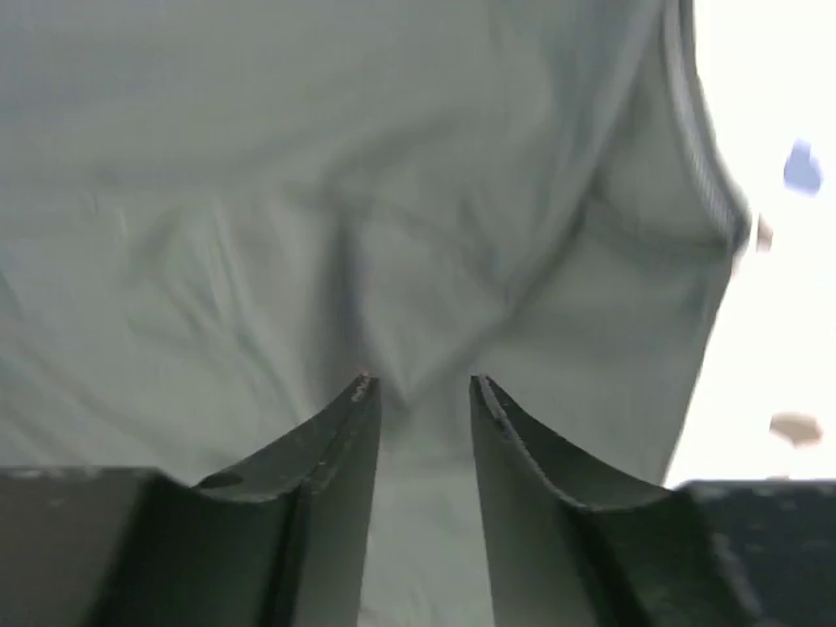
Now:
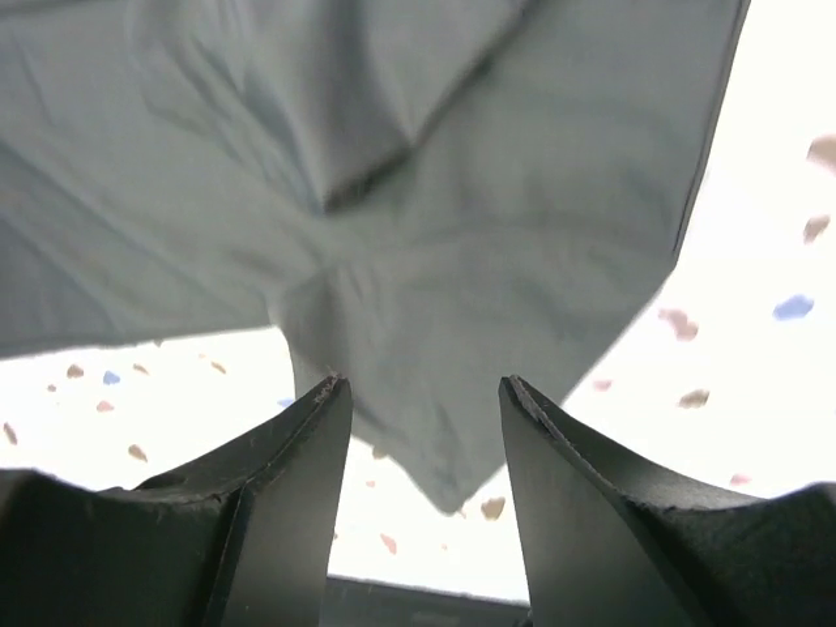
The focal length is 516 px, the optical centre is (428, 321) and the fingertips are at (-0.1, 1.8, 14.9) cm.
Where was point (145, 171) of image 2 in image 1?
[127, 379]
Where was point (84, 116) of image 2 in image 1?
[62, 324]
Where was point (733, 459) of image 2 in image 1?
out of view
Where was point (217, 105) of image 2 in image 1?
[205, 334]
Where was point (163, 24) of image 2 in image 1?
[152, 264]
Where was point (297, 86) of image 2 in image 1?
[288, 343]
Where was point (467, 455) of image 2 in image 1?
out of view
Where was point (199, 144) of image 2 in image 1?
[185, 364]
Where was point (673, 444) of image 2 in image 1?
out of view
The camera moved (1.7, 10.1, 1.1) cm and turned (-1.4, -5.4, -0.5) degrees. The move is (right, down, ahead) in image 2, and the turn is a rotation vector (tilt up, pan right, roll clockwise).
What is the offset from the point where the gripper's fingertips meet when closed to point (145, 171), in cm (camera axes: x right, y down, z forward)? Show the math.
Match in image 1: (127, 379)
Lens distortion: small
With the camera's turn undone = (127, 379) rotated by (1.4, 5.4, 0.5) degrees = (189, 361)
Disparity in y = 361 - 171 = 190 px
Pixels from centre = 361 - 321 = 40 px
Depth = (focal length * move down - pixels from centre * move ahead) / disparity = (516 * 10.1 - 40 * 1.1) / 190 = (5211.6 - 44) / 190 = 5167.6 / 190 = 27.2 cm
Right of the camera: about -15.1 cm
Down from the camera: about -8.0 cm
From the fingertips = (right, down, depth) - fingertips = (-15.1, -8.0, 27.2) - (-0.1, 1.8, 14.9) = (-15.0, -9.8, 12.3) cm
Between the fingers? no
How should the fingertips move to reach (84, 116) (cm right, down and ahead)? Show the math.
Match in image 1: (62, 324)
Lens distortion: small
With the camera's turn undone = (62, 324) rotated by (1.4, 5.4, 0.5) degrees = (131, 309)
Disparity in y = 309 - 116 = 193 px
Pixels from centre = 309 - 321 = -12 px
Depth = (focal length * move down - pixels from centre * move ahead) / disparity = (516 * 10.1 - (-12) * 1.1) / 193 = (5211.6 - (-13.2)) / 193 = 5224.8 / 193 = 27.1 cm
Right of the camera: about -18.4 cm
Down from the camera: about -10.9 cm
From the fingertips = (right, down, depth) - fingertips = (-18.4, -10.9, 27.1) - (-0.1, 1.8, 14.9) = (-18.3, -12.7, 12.2) cm
Between the fingers? no
